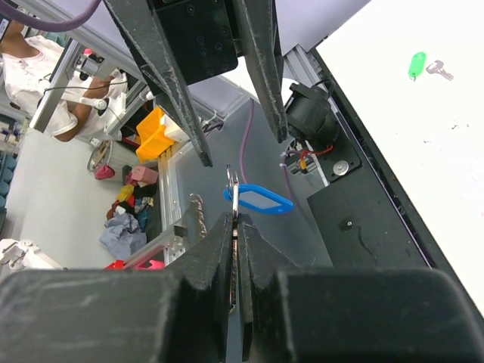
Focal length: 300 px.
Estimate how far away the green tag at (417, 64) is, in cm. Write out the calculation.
True span ≈ 5.0 cm
Edge pixels: (413, 78), (421, 52)
Span in the image = √((421 − 413)² + (78 − 52)²) = 27 px
Depth = focal length × true span / span in the image = 300 × 5.0 / 27 = 55.6 cm
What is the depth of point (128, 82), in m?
1.38
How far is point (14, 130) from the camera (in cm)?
252.1
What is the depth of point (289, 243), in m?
0.58
